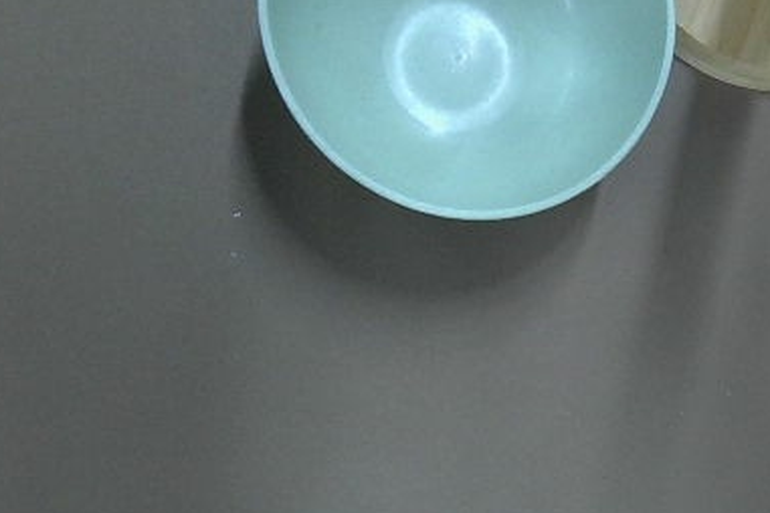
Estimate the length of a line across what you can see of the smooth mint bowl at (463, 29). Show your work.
Physical size ≈ 13.4 cm
Opposite edges: (261, 42), (674, 42)
Size in the image = 674 - 261 = 413 px
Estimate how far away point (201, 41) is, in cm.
33.9
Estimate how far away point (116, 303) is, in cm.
33.3
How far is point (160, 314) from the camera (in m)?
0.336
